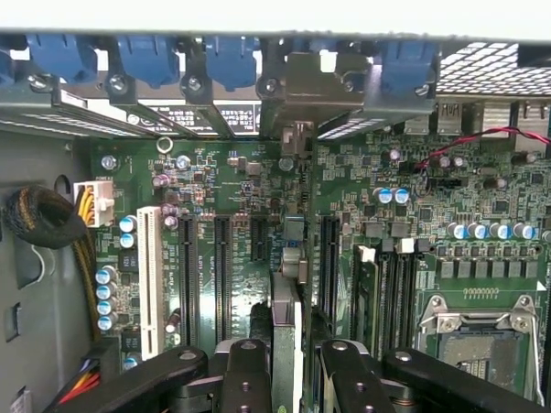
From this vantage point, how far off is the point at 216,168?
206mm
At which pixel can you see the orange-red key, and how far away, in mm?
I can't tell, because I don't see any orange-red key.
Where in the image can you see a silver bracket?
311,92
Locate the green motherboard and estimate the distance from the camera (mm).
362,211, 213mm
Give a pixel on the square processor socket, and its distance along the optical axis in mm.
479,335, 222mm
